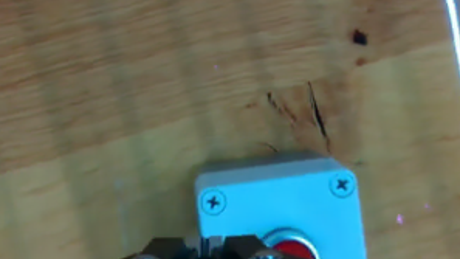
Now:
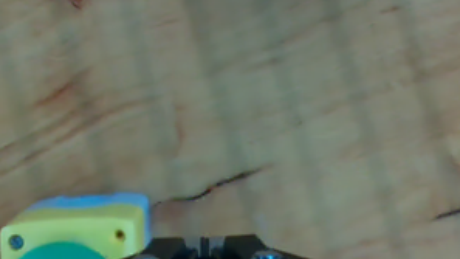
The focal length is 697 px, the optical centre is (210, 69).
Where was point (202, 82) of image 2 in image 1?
out of view
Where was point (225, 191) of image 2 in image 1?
out of view
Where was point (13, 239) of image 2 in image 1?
out of view
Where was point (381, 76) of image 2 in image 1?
out of view
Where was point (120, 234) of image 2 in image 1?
out of view
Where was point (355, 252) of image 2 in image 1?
out of view
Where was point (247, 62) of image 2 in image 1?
out of view
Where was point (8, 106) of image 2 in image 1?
out of view
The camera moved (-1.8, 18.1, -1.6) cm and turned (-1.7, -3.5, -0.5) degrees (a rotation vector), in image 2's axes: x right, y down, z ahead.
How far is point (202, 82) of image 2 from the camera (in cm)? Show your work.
Same point in image 1: out of view, so can't triangulate
Depth by eye ≈ 42.6 cm
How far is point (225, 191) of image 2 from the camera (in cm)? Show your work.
Same point in image 1: out of view, so can't triangulate
Depth by eye ≈ 42.8 cm
